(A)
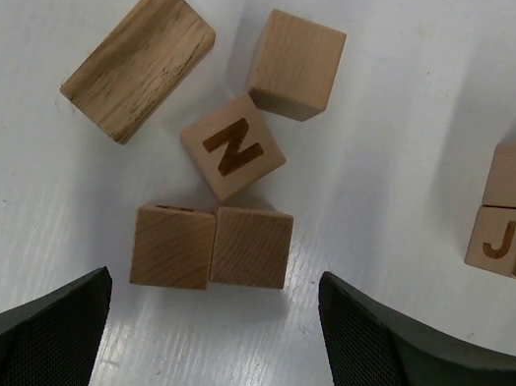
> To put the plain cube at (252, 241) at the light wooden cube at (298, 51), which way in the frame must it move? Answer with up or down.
up
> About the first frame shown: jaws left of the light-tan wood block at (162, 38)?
no
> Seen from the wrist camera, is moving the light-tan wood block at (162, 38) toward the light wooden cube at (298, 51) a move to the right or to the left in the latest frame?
right
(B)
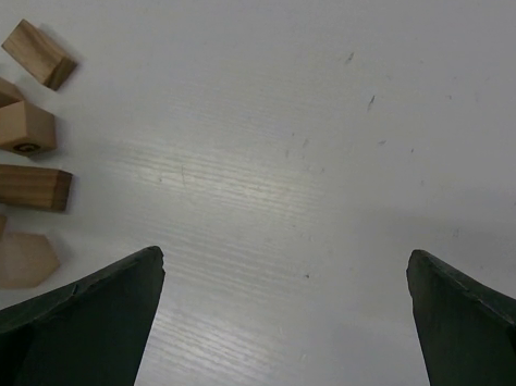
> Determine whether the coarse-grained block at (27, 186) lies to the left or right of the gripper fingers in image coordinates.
left
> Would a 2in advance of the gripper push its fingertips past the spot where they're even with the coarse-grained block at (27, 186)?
no
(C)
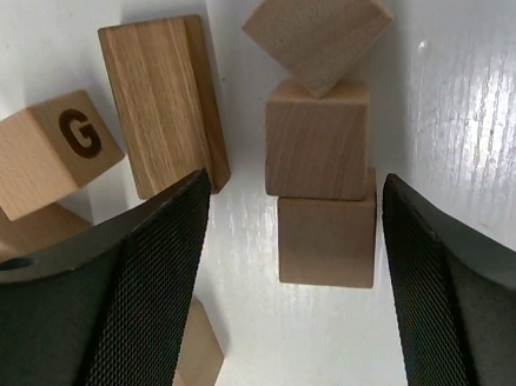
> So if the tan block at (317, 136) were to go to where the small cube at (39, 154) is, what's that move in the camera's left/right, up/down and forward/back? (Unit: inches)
left by 3.4; down by 0.2; forward by 0.5
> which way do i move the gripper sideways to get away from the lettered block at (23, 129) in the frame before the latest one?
right
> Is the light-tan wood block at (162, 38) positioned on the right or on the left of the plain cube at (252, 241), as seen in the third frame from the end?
left
